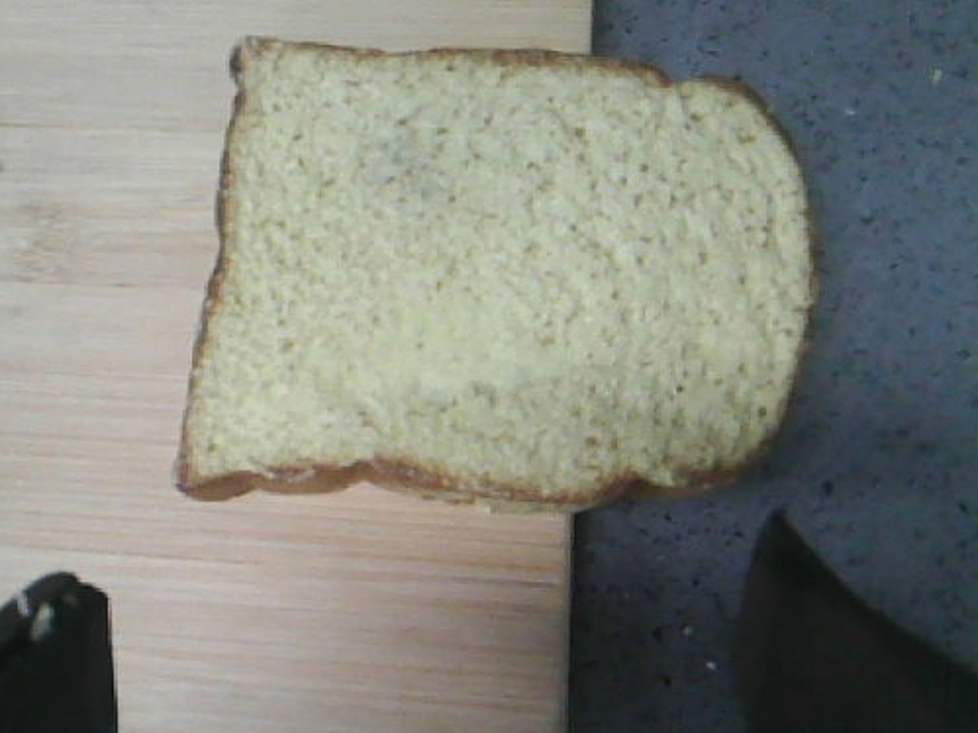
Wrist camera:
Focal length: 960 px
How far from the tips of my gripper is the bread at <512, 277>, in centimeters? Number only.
12

